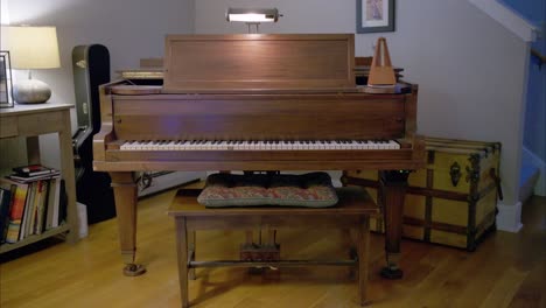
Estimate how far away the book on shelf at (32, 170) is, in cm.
294.3
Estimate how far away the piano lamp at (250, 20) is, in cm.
259.8
